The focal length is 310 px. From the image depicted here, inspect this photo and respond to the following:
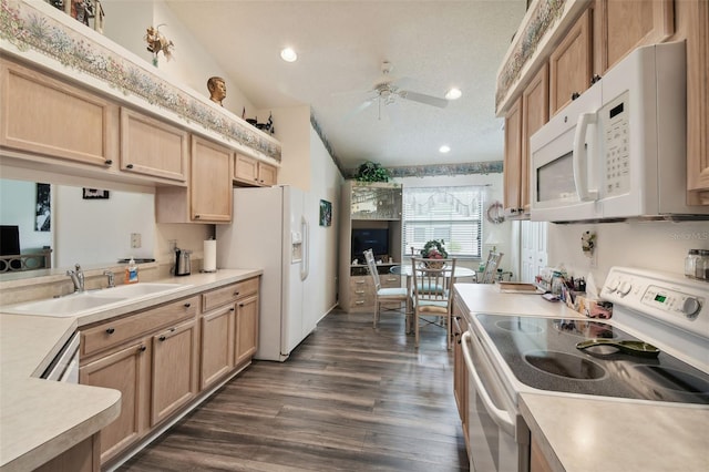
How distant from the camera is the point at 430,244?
4.14 metres

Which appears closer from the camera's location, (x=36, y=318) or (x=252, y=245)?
(x=36, y=318)

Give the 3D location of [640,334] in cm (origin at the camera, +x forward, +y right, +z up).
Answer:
(112, 105, -36)

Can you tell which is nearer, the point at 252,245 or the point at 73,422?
the point at 73,422

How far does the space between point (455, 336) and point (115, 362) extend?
6.24 ft

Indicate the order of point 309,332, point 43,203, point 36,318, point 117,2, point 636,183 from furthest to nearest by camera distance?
point 309,332, point 117,2, point 43,203, point 36,318, point 636,183

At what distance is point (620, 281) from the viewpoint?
1.24m

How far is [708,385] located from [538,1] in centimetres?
166

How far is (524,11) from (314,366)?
3574mm

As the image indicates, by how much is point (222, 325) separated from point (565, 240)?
8.44 feet

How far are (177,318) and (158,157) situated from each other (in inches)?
45.5

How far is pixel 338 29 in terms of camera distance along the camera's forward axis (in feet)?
8.95

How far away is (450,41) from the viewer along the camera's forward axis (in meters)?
2.81

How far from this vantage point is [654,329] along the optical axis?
106 centimetres

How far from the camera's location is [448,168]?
5.49 meters

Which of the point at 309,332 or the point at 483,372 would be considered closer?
the point at 483,372

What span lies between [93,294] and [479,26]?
3.54 m

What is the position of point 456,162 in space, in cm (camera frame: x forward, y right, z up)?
(540, 181, 130)

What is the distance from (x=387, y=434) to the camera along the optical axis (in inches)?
77.0

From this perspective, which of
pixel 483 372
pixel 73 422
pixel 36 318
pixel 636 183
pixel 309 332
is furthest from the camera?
pixel 309 332

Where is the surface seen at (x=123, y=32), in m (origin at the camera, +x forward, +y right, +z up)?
(2.38, -1.79, 1.58)

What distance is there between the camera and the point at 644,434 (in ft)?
1.87

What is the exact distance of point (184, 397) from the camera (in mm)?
2072
